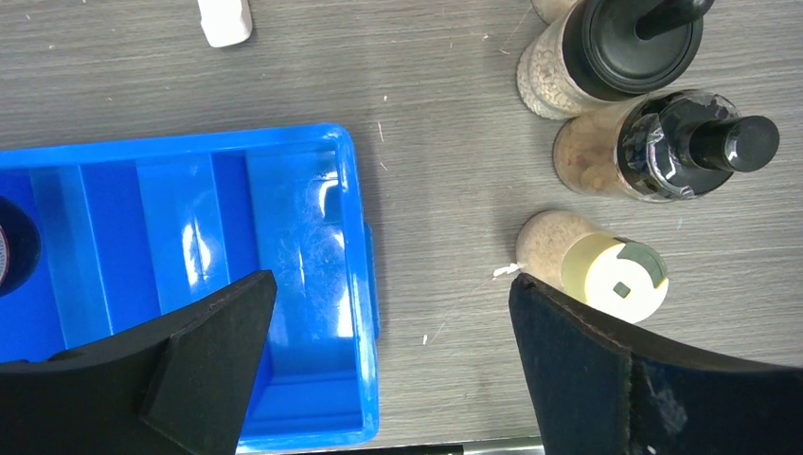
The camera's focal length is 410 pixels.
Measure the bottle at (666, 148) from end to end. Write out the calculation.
True size ≈ 13.8 cm
Edge pixels: (556, 168), (777, 128)
Apparent size = sqrt((777 - 556)^2 + (168 - 128)^2) = 225 px
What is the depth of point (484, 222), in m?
0.326
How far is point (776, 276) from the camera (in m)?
0.336
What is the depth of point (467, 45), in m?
0.306
